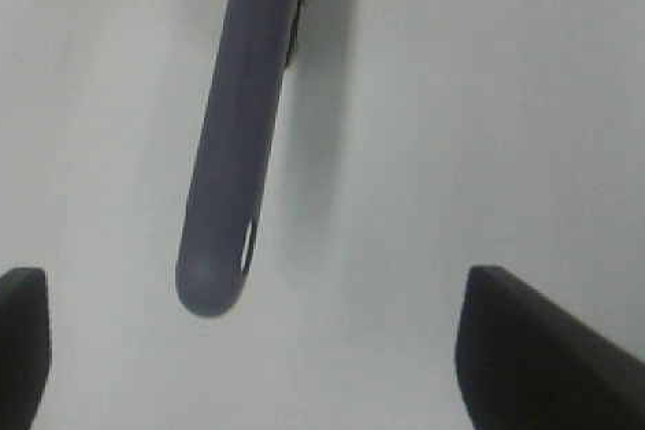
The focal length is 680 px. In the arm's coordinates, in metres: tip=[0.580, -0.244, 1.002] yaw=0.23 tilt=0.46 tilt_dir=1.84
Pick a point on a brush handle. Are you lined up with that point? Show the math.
Brush handle: at (218, 237)
Where the gripper would land: (251, 254)
Gap right in the image ≈ -0.013 m
Gap up in the image ≈ 0.007 m
Image right, in the arm's axes = (cos(yaw), sin(yaw)) = (cos(0.23), sin(0.23)) = (0.974, 0.228)
Image up, in the arm's axes = (-sin(yaw), cos(yaw)) = (-0.228, 0.974)
Move = gap right · image right + gap up · image up = -0.013 · (0.974, 0.228) + 0.007 · (-0.228, 0.974) = (-0.014, 0.004) m
New position = tip + move = (0.580, -0.244) + (-0.014, 0.004) = (0.566, -0.240) m
Distance to move = √((-0.014)² + 0.004²) = 0.015 m
Lined up (within 0.02 m)? 0.015 < 0.02, so yes
